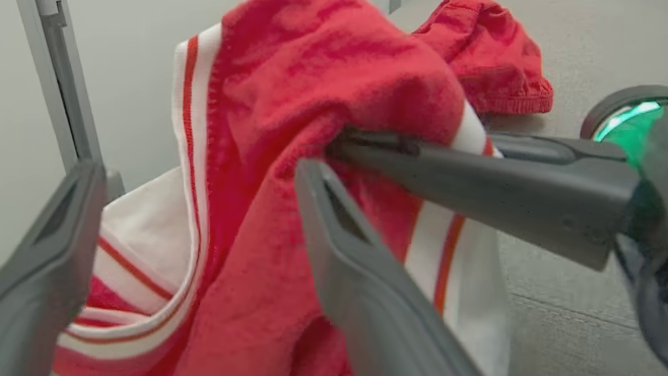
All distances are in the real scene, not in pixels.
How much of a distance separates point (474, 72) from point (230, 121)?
32.2 cm

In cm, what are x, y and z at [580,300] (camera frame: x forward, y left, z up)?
(35.7, -14.9, -6.8)

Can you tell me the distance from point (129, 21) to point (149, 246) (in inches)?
24.26

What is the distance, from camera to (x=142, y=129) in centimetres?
75.4

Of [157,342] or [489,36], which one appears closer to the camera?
[157,342]

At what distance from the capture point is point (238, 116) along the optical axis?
0.159 metres

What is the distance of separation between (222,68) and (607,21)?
2.485 ft

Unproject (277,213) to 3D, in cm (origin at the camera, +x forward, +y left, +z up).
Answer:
(14.4, 1.6, -0.7)

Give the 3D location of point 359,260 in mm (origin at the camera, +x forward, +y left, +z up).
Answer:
(78, -3, -11)

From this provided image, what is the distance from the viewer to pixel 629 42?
692mm

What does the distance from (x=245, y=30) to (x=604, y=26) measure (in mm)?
728

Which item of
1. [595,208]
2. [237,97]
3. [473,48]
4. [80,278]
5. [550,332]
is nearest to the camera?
[80,278]

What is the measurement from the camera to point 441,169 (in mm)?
148

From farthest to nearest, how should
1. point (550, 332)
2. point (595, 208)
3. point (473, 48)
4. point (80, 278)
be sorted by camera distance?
point (473, 48), point (550, 332), point (595, 208), point (80, 278)

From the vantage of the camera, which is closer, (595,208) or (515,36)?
(595,208)

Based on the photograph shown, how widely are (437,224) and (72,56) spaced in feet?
1.948

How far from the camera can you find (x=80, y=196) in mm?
86

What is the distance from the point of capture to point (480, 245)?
172mm

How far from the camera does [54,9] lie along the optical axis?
1.804ft

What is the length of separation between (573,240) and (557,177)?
1.6cm

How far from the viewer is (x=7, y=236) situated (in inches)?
21.34

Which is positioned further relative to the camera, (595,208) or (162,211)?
(162,211)

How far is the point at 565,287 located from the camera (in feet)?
1.189
